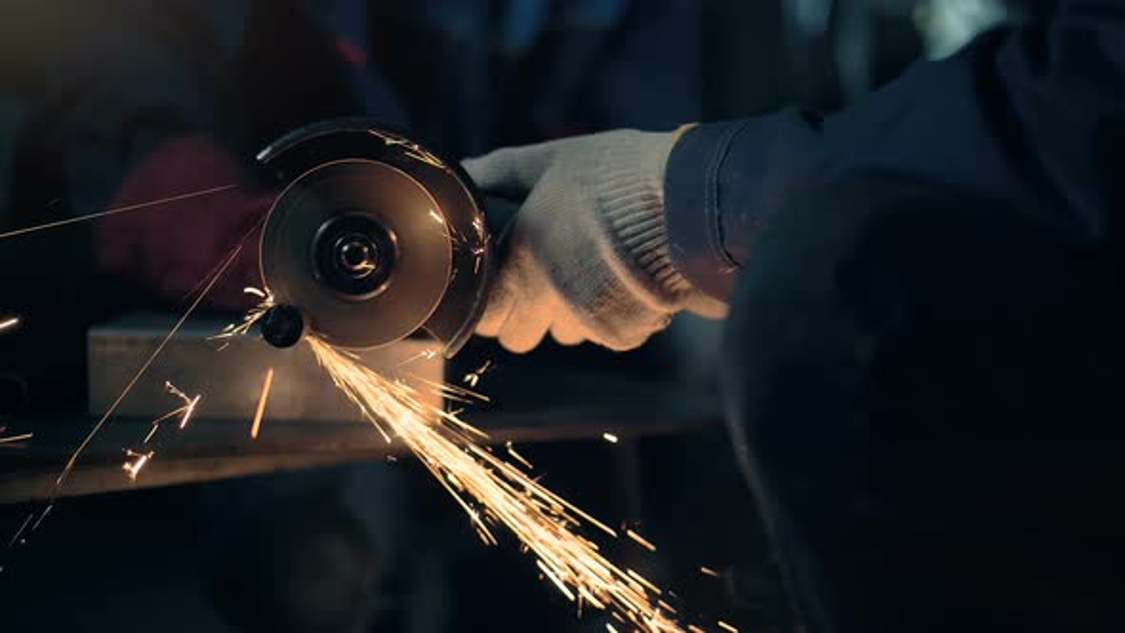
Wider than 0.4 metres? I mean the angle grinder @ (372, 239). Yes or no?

no

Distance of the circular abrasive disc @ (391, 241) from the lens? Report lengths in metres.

0.788 metres or so.

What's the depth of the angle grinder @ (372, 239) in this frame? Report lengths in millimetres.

Approximately 783 millimetres.

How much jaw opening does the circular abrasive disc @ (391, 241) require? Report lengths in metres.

About 0.113 metres, judging by the image.

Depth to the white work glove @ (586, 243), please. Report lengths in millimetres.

Close to 848 millimetres.

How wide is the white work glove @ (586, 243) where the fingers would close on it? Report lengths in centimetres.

Maybe 10.3 centimetres.

